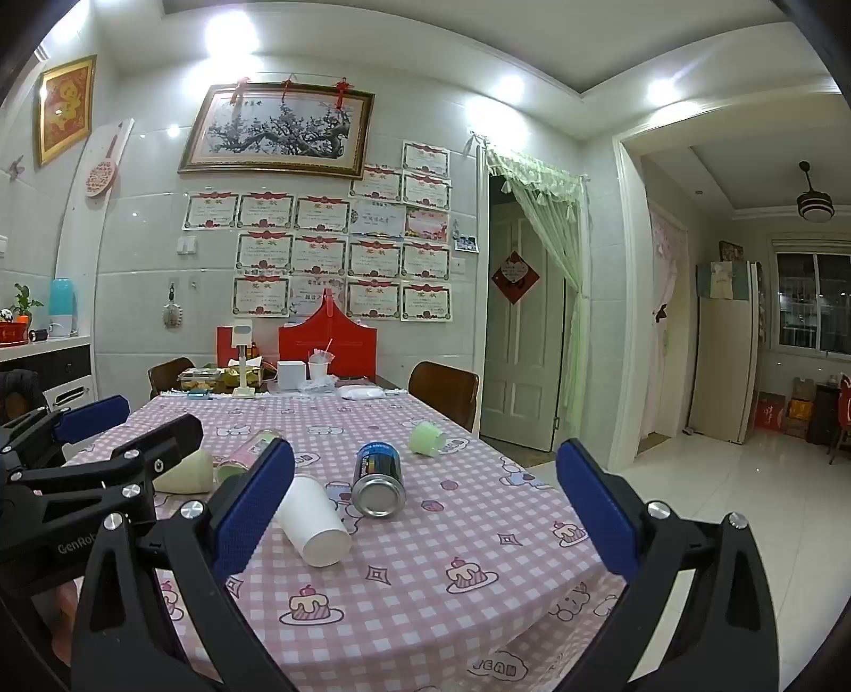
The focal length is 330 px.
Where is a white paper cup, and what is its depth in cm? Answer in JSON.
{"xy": [306, 515], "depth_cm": 27.3}
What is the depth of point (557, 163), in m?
1.98
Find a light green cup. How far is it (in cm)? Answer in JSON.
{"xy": [426, 438], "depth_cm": 55.6}
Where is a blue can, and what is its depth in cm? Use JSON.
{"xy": [376, 486], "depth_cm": 35.4}
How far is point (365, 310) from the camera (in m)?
1.56
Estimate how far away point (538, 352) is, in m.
2.40
